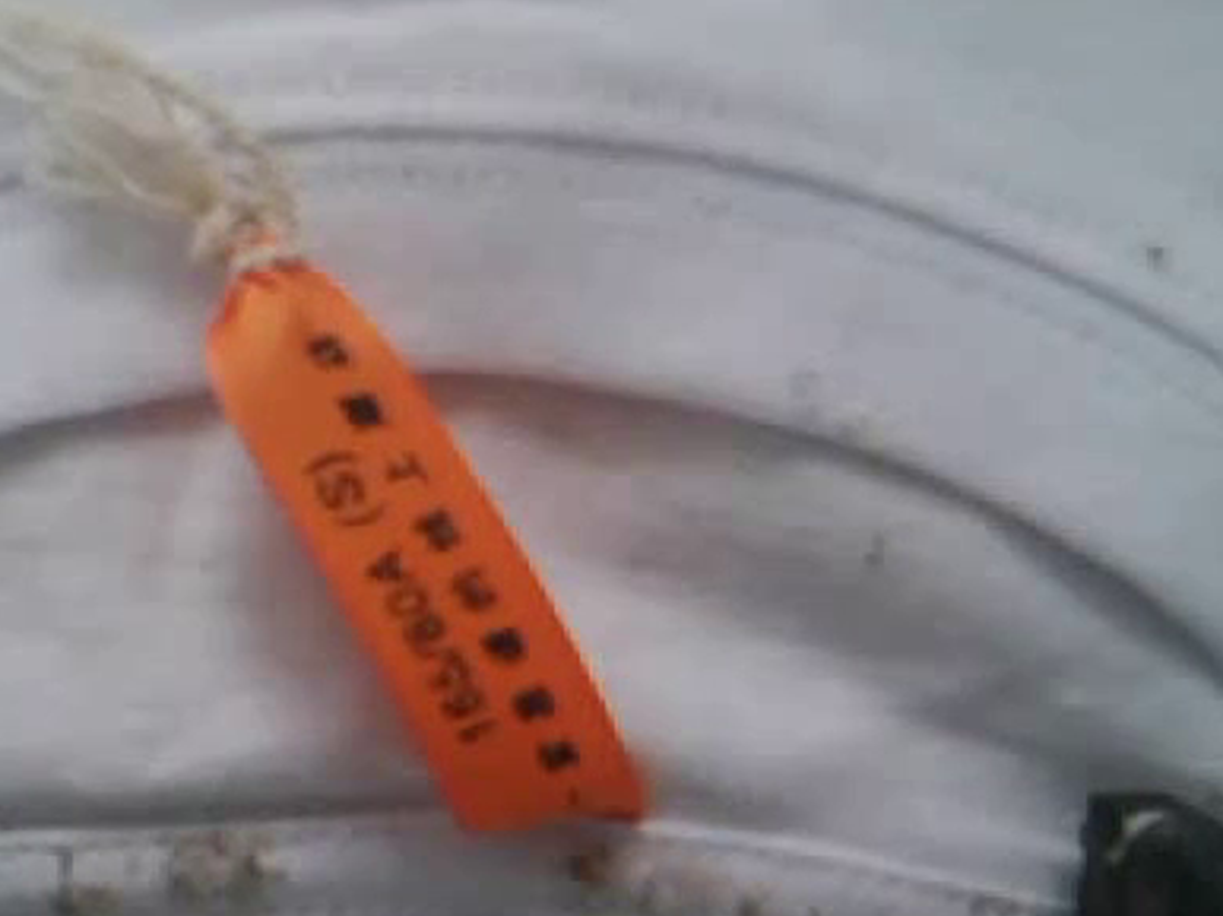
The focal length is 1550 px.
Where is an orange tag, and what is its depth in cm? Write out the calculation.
Pixel: (426, 549)
Endpoints: (66, 25), (583, 819)
Size in pixels = sqrt((583 - 66)^2 + (819 - 25)^2) = 947 px
Real size: about 6.5 cm
Depth = focal length * real size / size in pixels = 1550 * 6.5 / 947 = 10.6 cm
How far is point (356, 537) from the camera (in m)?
0.100
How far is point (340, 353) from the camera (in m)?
0.101
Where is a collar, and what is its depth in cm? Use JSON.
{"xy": [860, 293], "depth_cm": 11.2}
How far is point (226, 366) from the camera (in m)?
0.100
